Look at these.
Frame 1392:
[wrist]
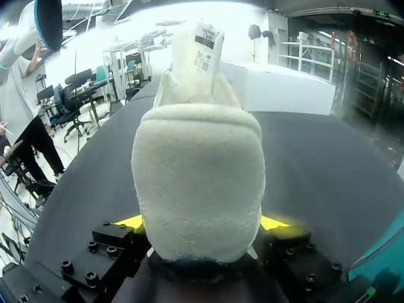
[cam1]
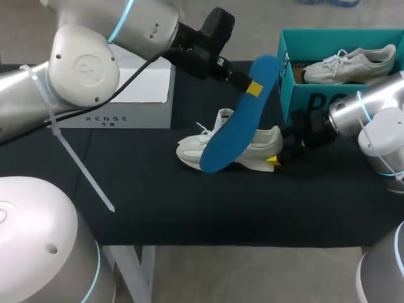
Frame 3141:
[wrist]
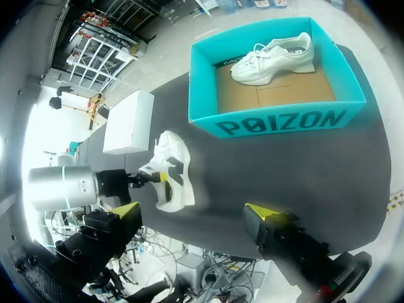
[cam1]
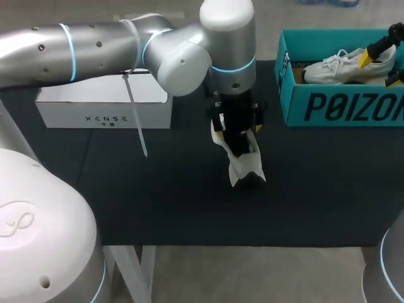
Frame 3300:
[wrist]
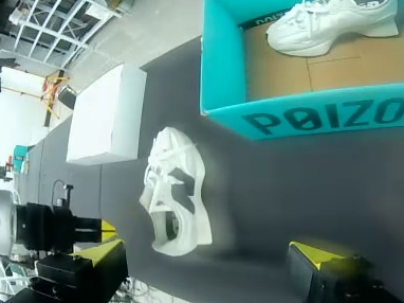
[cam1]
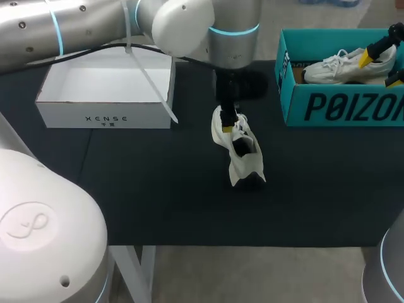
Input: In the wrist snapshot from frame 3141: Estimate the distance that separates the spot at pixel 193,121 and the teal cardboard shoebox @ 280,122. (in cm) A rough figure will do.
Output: 20 cm.
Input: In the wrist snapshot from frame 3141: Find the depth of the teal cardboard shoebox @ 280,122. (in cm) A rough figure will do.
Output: 28 cm.
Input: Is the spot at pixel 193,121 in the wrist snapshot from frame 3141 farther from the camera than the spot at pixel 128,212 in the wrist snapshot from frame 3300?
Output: No.
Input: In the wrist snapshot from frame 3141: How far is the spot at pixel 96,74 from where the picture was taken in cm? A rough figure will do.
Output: 309 cm.
